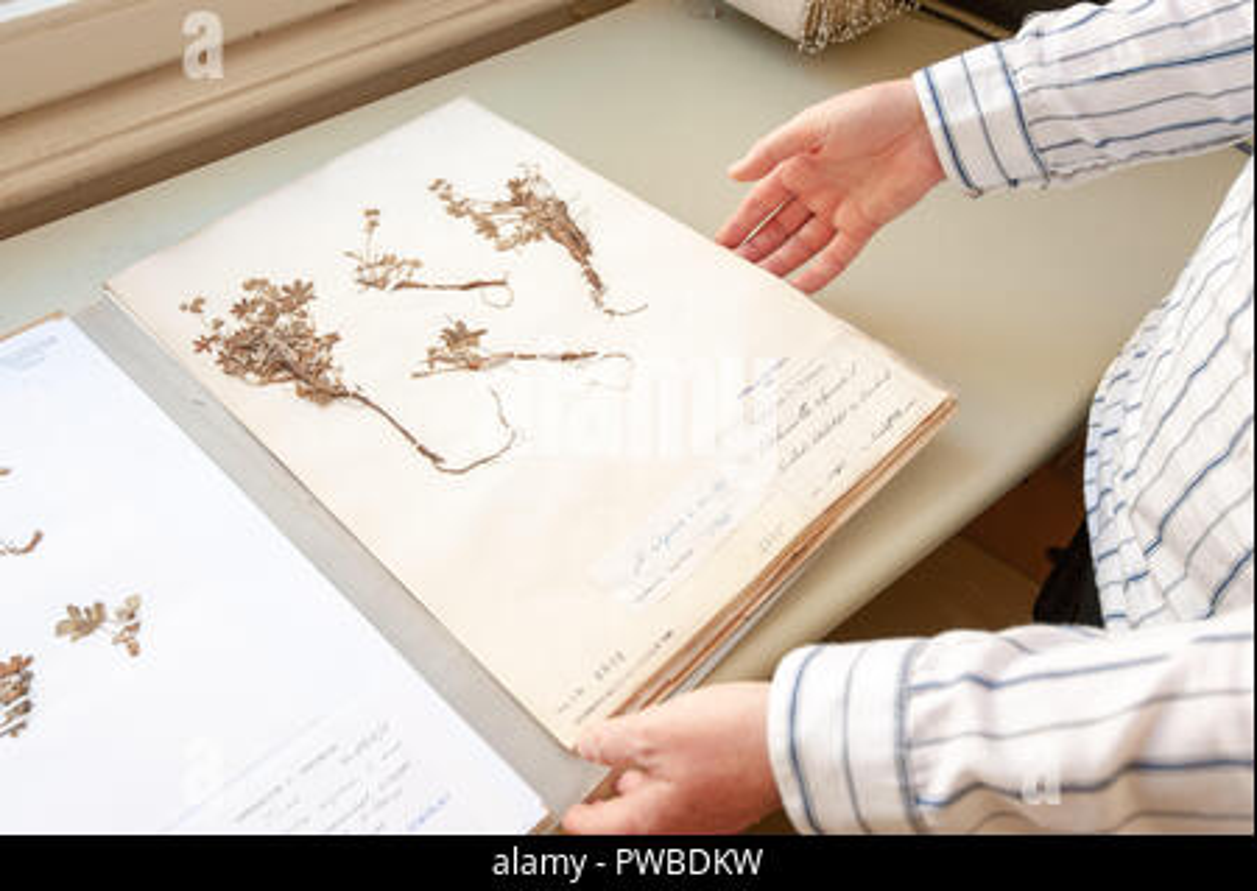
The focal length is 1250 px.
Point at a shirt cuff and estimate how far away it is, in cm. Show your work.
Pixel: (844, 738)
Edges: (839, 646), (847, 830)
Apparent span = √((847 − 839)² + (830 − 646)²) = 184 px
Physical span ≈ 9.1 cm
Depth = focal length × physical span ÷ apparent span = 1250 × 9.1 ÷ 184 = 61.8 cm
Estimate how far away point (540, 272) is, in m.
0.800
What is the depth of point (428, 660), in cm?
64.8
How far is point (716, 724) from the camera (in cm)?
62.5
